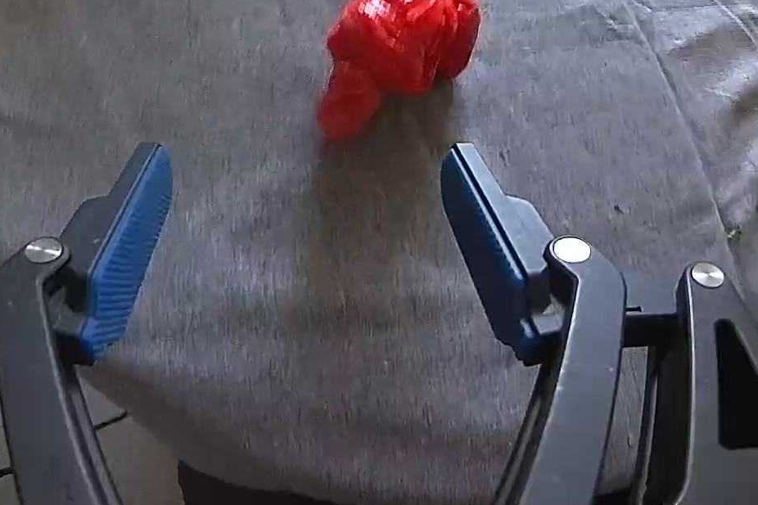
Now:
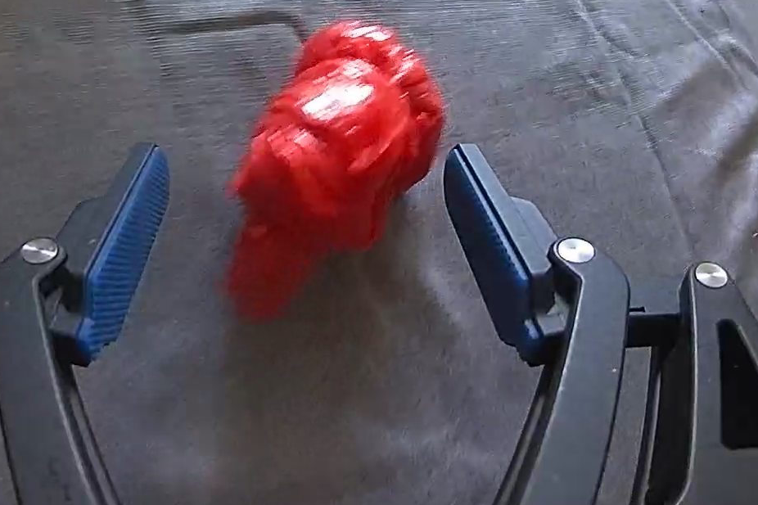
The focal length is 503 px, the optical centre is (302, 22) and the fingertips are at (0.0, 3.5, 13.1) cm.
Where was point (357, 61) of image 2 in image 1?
out of view
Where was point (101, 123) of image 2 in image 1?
[224, 23]
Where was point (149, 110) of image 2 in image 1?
[261, 14]
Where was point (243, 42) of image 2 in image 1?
out of view
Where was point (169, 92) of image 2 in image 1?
[276, 3]
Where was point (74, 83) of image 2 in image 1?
out of view
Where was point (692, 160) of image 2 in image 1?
[706, 97]
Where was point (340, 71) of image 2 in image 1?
out of view
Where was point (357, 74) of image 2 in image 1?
out of view
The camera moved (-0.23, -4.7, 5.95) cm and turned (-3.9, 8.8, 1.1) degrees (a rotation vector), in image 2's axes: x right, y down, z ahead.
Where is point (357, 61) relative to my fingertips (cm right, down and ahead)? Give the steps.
Match in image 1: out of view, so can't triangulate
Estimated depth ≈ 14.2 cm
Right of the camera = (x − centre x) × depth ÷ focal length = (357 − 302) × 14.2 ÷ 503 = 1.6 cm
Down from the camera = (y − centre y) × depth ÷ focal length = (61 − 22) × 14.2 ÷ 503 = 1.1 cm
Offset = (right, down, depth) − fingertips = (1.6, 1.1, 14.2) − (0.0, 3.5, 13.1) = (1.6, -2.4, 1.1) cm
Between the fingers? no
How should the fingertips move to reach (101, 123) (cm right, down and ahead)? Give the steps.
Match in image 1: (224, 23)
Lens distortion: noticeable, but triangulation still works here
Corrected for the turn = (224, 23) rotated by (3.9, -8.8, -1.1) degrees = (142, -10)
Shift in y = -10 − 123 = -133 px
Pixels from centre = -10 − 22 = -32 px
Depth = (focal length × move down − pixels from centre × move ahead) ÷ shift = (503 × (-4.7) − (-32) × 5.95) ÷ (-133) = (-2364.1 − (-190.4)) ÷ (-133) = -2173.7 ÷ (-133) = 16.3 cm
Right of the camera ≈ -7.0 cm
Down from the camera ≈ 3.5 cm
Offset = (right, down, depth) − fingertips = (-7.0, 3.5, 16.3) − (0.0, 3.5, 13.1) = (-7.0, 0.0, 3.2) cm
Between the fingers? no
